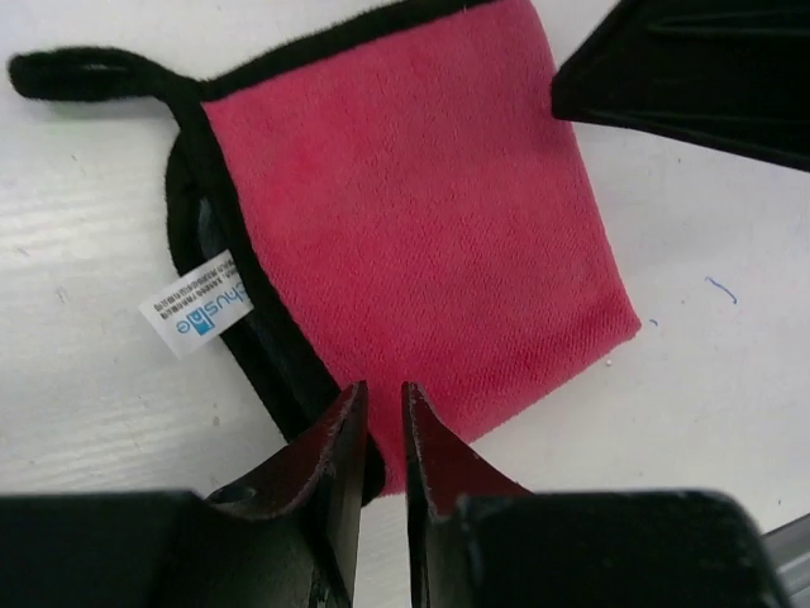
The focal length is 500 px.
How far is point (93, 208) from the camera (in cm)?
15.8
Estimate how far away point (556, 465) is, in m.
0.216
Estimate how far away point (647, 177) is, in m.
0.225
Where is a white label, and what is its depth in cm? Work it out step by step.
Location: (204, 303)
Edge pixels: (159, 332), (241, 280)
Apparent span = sqrt((241 - 159)**2 + (332 - 280)**2) = 97 px
Physical span ~ 3.0 cm
Distance from the camera = focal length * physical span / apparent span = 500 * 3.0 / 97 = 15.5 cm
